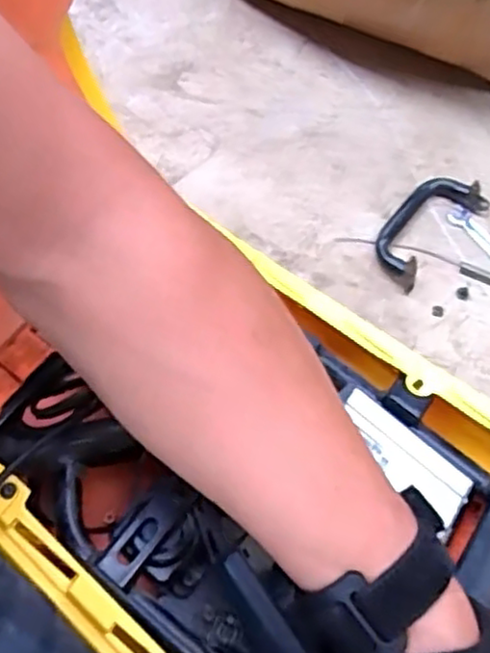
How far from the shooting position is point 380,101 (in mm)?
836

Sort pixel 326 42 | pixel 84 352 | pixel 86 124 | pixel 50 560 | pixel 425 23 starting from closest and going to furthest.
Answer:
pixel 86 124, pixel 84 352, pixel 50 560, pixel 425 23, pixel 326 42

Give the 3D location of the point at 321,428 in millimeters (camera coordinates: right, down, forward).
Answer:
(30, 38, 276)

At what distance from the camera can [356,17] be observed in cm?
80.4

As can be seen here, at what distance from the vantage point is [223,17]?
0.884 m

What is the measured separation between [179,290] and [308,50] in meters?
0.709

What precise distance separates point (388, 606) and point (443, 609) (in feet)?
0.075

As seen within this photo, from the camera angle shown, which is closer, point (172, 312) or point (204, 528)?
point (172, 312)

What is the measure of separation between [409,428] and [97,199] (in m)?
0.315

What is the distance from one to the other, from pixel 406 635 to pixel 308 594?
0.130ft

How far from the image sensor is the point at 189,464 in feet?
0.913

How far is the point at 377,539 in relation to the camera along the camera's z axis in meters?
0.278

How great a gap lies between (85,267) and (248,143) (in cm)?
60.0

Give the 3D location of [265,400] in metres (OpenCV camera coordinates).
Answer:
(0.008, 0.026, 0.266)

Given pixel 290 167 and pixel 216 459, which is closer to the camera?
pixel 216 459

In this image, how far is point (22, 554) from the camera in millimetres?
421

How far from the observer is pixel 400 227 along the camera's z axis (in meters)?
0.746

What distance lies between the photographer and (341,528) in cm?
27.3

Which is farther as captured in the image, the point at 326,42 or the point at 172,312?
the point at 326,42

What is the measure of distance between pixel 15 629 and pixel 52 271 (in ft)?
0.688

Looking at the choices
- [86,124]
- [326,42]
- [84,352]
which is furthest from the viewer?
[326,42]

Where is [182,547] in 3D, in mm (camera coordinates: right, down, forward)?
(-37, 132, 448)

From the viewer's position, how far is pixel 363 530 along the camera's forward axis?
27.6 cm
